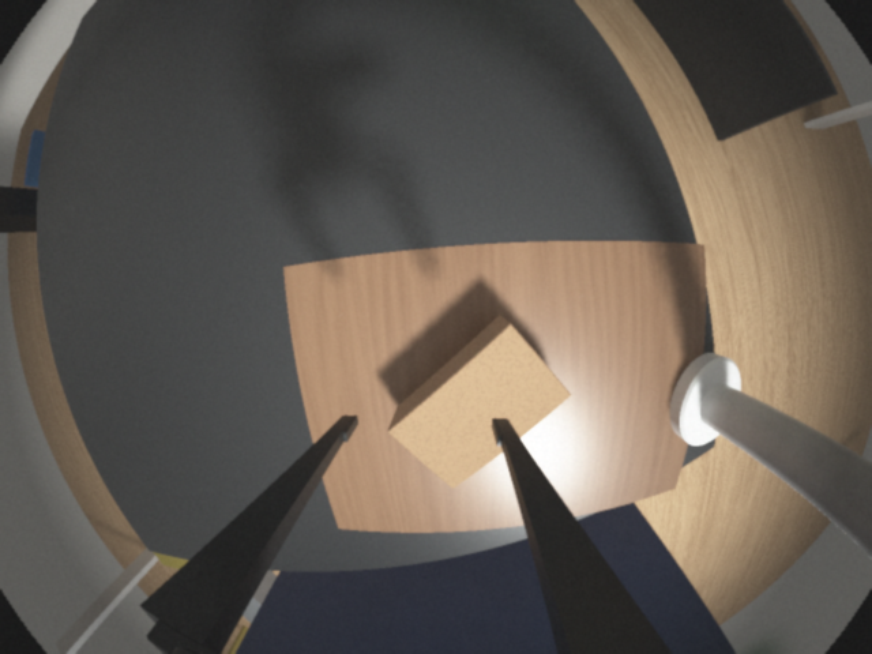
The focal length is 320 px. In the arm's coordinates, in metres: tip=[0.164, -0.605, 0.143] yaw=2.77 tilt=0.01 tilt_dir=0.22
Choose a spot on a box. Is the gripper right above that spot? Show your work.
Box: pixel (473, 401)
Where the gripper would land: (434, 362)
Offset right in the picture ≈ 0.027 m
Offset up in the picture ≈ -0.013 m
Picture right, in the arm's axes = (cos(yaw), sin(yaw)) = (cos(2.77), sin(2.77)) = (-0.932, 0.363)
Picture up, in the arm's axes = (-sin(yaw), cos(yaw)) = (-0.363, -0.932)
Move = offset right × picture right + offset up × picture up = 0.027 × (-0.932, 0.363) + (-0.013) × (-0.363, -0.932) = (-0.020, 0.022) m
New position = tip + move = (0.164, -0.605) + (-0.020, 0.022) = (0.144, -0.583) m
Distance to move = √((-0.020)² + 0.022²) = 0.030 m
Lined up (within 0.02 m)? 0.030 ≥ 0.02, so no
